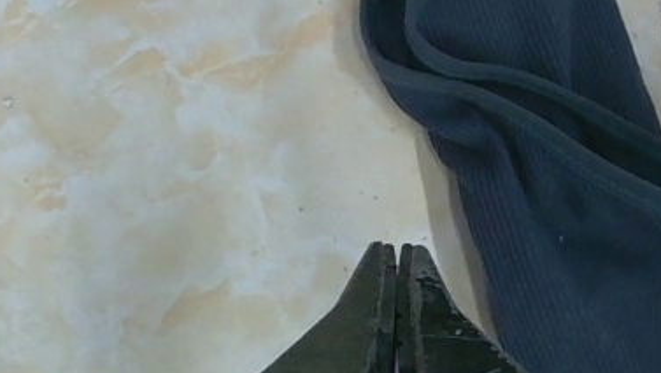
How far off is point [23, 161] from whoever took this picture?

about 212 mm

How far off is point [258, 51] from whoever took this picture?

about 225 mm

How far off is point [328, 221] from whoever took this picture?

about 226 mm

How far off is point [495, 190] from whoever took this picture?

about 223 mm

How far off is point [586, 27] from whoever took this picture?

about 232 mm

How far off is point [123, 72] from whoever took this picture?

about 218 mm

